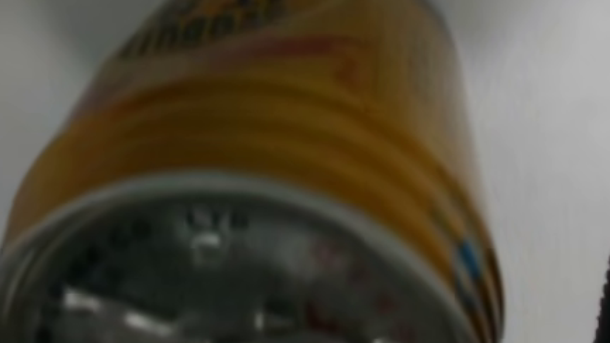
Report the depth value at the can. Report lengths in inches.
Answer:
3.4
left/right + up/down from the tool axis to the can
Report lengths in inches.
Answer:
left by 0.2 / up by 1.1
